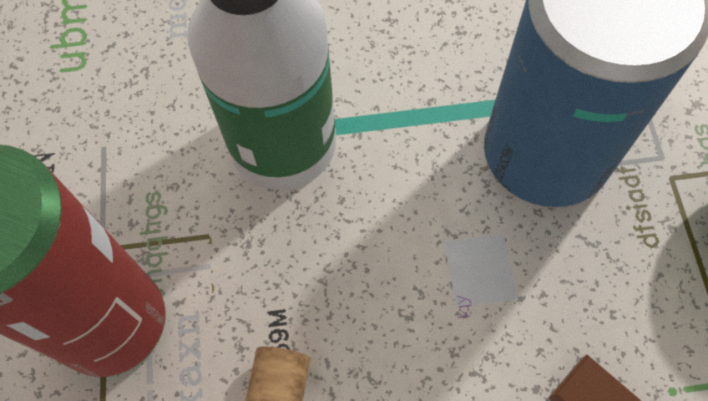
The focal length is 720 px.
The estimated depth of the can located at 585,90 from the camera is 10.3 in.
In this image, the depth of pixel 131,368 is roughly 12.9 in.
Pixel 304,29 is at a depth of 10.9 in.
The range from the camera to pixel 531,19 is 10.4 in.
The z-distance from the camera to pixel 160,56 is 15.8 in.
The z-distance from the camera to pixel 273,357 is 12.1 in.
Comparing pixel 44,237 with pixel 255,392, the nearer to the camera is pixel 44,237.
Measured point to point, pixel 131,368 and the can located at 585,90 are 9.0 in apart.
